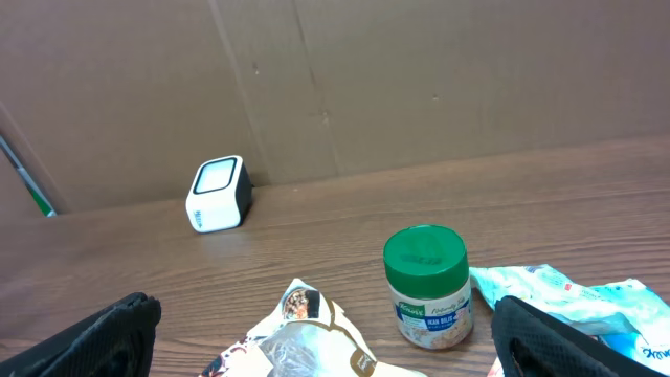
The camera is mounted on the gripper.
**Question:** How far left or right of the fingertips is the snack bag at <306, 344>, in inches?
**Answer:** I need to move sideways to line up with the snack bag at <306, 344>, and the move is 0.9 in left.

**Question:** Robot, how far up or down in your own frame do you need to shift to line up with the snack bag at <306, 344>, in inches?
**Answer:** The gripper's vertical error to the snack bag at <306, 344>, expressed in its own frame, is 6.5 in down.

**Question:** Would the gripper still be short of the snack bag at <306, 344> after advancing 3.5 in in the direction it points? Reply YES or NO.
**Answer:** YES

